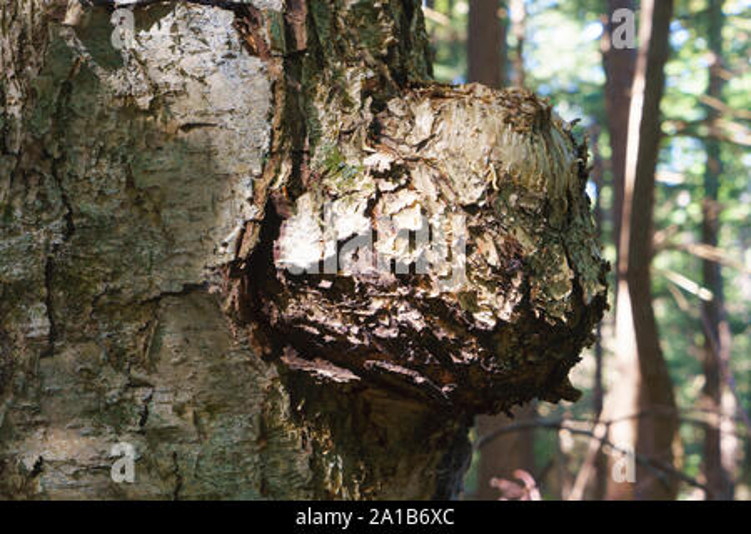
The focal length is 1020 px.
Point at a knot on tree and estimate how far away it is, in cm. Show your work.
Pixel: (434, 252)
Edges: (244, 286), (591, 226)
Size in the image = √((591 − 244)² + (286 − 226)²) = 352 px
Actual size ≈ 24.0 cm
Distance from the camera = focal length × actual size ÷ size in the image = 1020 × 24.0 ÷ 352 = 69.5 cm
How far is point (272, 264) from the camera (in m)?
0.694
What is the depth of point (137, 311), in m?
0.699
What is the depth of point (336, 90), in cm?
72.5
